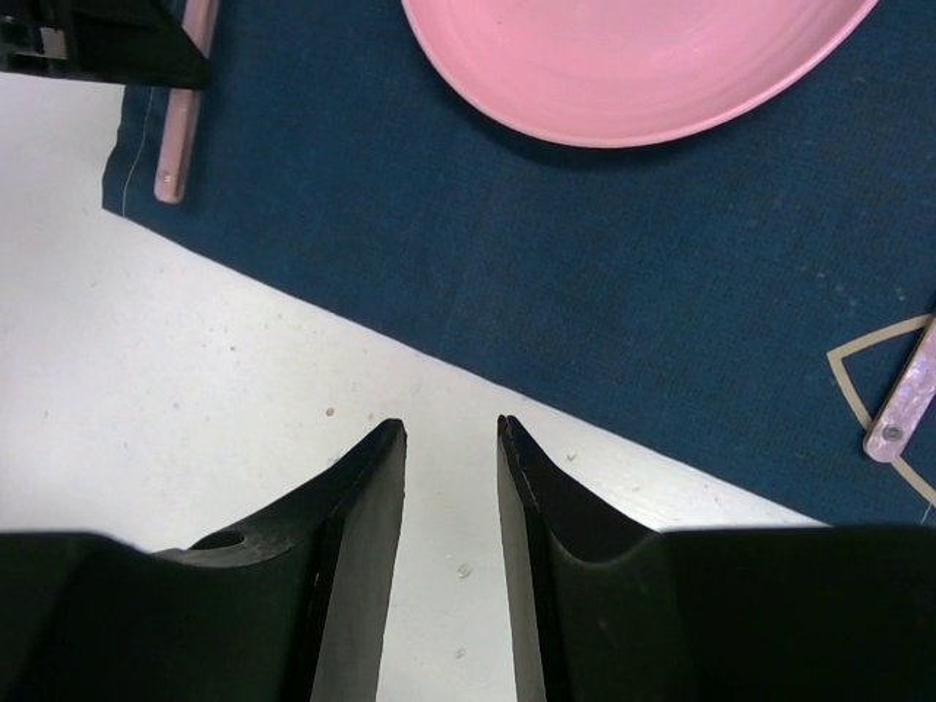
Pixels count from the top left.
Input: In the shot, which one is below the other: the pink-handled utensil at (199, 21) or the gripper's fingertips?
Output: the gripper's fingertips
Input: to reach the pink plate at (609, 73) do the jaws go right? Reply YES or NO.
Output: YES
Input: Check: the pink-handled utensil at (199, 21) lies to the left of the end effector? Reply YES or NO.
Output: YES
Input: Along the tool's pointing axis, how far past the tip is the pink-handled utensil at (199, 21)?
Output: around 24.0 cm
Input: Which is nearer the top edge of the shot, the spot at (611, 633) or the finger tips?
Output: the finger tips
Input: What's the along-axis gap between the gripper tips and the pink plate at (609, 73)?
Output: around 16.2 cm
